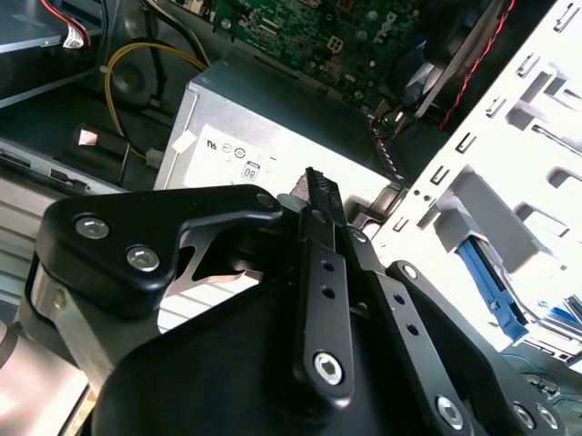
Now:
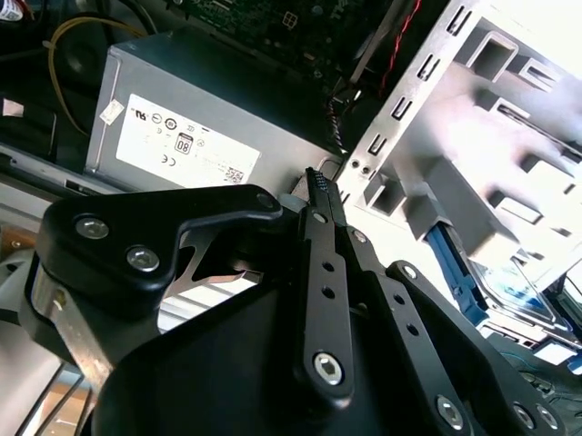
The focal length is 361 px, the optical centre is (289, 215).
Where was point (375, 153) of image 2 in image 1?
[436, 182]
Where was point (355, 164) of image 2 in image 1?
[416, 193]
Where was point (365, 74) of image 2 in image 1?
[430, 109]
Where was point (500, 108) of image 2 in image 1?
[534, 128]
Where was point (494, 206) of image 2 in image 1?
[523, 220]
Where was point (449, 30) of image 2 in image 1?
[518, 73]
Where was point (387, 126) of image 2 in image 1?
[451, 159]
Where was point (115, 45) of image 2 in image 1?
[193, 81]
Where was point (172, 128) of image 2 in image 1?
[240, 157]
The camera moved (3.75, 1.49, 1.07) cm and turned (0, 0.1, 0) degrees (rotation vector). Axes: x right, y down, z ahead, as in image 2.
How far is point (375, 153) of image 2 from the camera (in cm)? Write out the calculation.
Match in image 1: (436, 182)
Lens distortion: small
With the camera's turn undone = (436, 182) rotated by (0, -0.1, 0) degrees = (435, 182)
Shift in x = 435 − 375 = 60 px
Pixels from centre = 435 − 289 = 146 px
Depth = (focal length × move right − pixels from centre × move ahead) ÷ shift = (361 × 3.75 − 146 × 1.07) ÷ 60 = (1353.75 − 156.22) ÷ 60 = 1197.53 ÷ 60 = 20.0 cm
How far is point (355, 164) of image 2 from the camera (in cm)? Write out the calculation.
Match in image 1: (416, 193)
Lens distortion: small
With the camera's turn undone = (416, 193) rotated by (0, -0.1, 0) degrees = (415, 193)
Shift in x = 415 − 355 = 60 px
Pixels from centre = 415 − 289 = 126 px
Depth = (focal length × move right − pixels from centre × move ahead) ÷ shift = (361 × 3.75 − 126 × 1.07) ÷ 60 = (1353.75 − 134.82) ÷ 60 = 1218.93 ÷ 60 = 20.3 cm
